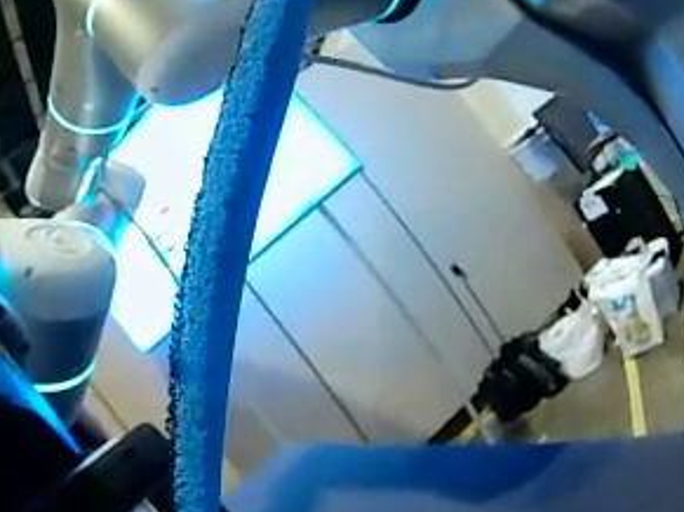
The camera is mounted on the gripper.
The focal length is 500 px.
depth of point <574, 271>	2.7 metres
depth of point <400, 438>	2.2 metres
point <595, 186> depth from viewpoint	2.2 metres
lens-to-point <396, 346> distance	2.3 metres
